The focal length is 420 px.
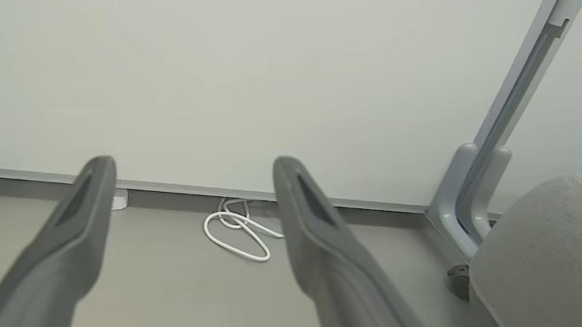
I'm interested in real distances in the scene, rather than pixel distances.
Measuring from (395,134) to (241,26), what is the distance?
0.37m

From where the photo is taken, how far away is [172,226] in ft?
2.65

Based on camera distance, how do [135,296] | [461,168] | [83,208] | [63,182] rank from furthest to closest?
[461,168] > [63,182] > [135,296] > [83,208]

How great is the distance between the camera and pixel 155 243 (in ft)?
2.49

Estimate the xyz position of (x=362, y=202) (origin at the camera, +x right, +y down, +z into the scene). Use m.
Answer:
(0.145, 0.082, 0.930)

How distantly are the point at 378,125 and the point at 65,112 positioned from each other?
1.889 feet

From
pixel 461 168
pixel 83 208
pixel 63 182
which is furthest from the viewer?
pixel 461 168

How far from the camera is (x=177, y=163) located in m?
0.78

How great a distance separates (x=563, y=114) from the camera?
909 mm

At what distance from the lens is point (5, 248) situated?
645 mm

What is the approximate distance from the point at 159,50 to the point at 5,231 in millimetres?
429

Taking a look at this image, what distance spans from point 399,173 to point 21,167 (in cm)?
74.4

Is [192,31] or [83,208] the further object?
[192,31]

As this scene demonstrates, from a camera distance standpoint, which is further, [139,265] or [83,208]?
[139,265]

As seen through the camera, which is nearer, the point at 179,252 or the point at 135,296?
the point at 135,296

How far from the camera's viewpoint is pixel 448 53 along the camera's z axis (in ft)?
2.57

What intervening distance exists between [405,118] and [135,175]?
0.53m

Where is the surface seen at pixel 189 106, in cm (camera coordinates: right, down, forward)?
(-17.8, -10.1, 72.2)

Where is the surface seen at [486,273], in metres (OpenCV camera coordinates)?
(0.288, 0.164, 0.696)

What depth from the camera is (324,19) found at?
696 millimetres

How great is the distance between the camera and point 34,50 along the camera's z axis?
0.60 m

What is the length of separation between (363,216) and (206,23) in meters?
0.58

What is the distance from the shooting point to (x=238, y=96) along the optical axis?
2.403ft
